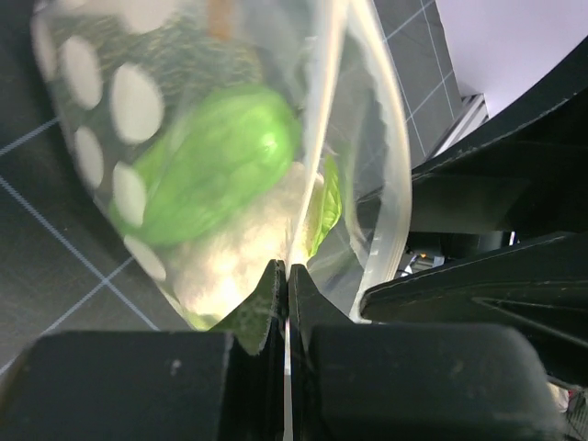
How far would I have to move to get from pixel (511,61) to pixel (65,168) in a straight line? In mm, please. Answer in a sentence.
Pixel (511,61) and pixel (65,168) sit about 651 mm from each other.
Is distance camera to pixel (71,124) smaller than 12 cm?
no
